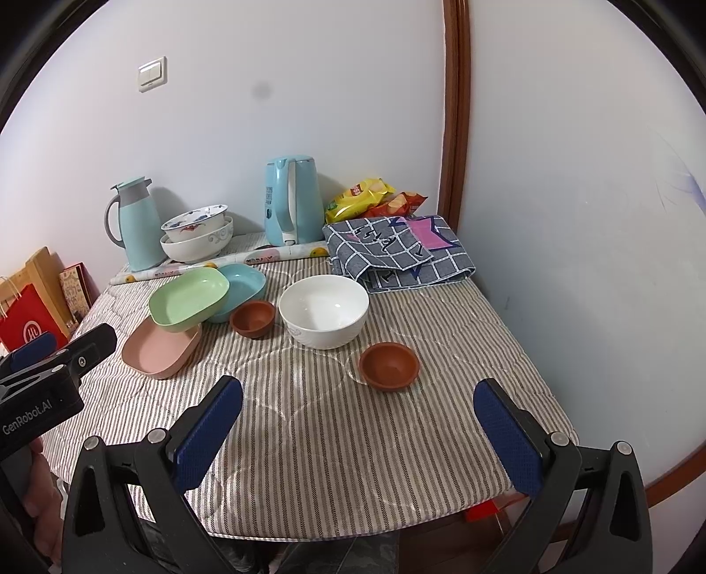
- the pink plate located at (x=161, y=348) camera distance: 0.35 m
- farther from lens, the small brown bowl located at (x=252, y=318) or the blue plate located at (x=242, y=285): The blue plate
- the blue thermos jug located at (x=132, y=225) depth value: 0.48 m
